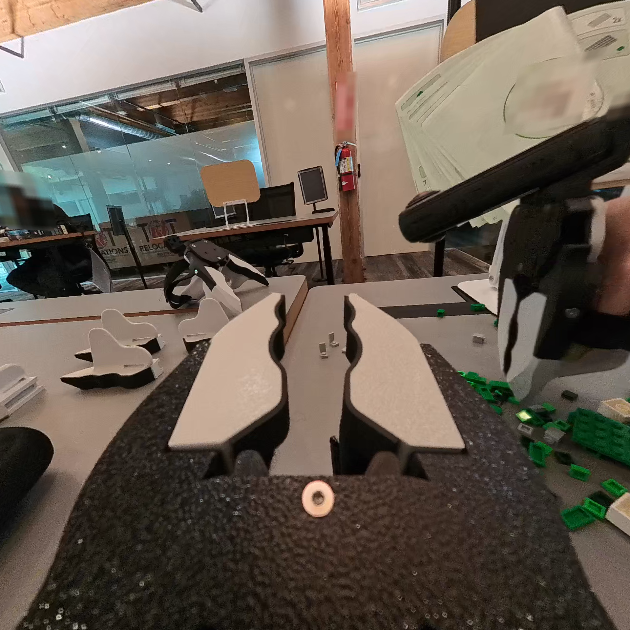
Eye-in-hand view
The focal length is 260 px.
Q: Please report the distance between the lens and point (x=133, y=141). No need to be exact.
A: 3.64 metres
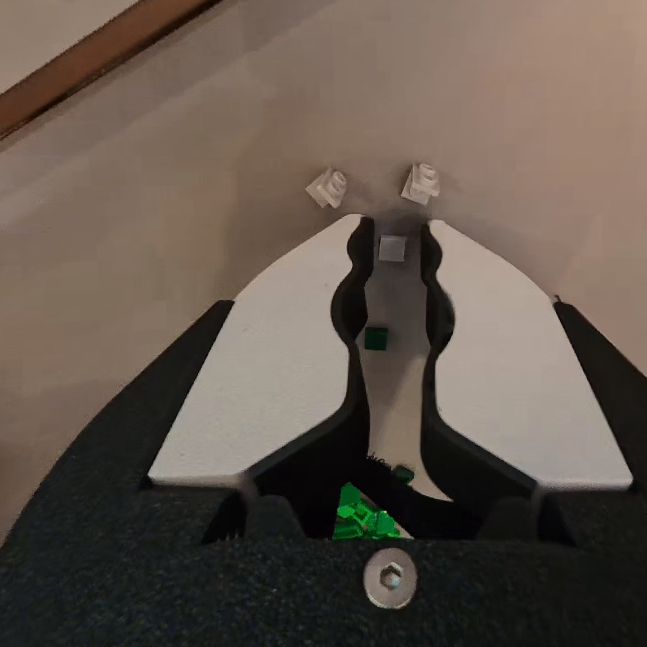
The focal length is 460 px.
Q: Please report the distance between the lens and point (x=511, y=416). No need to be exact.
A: 0.07 metres
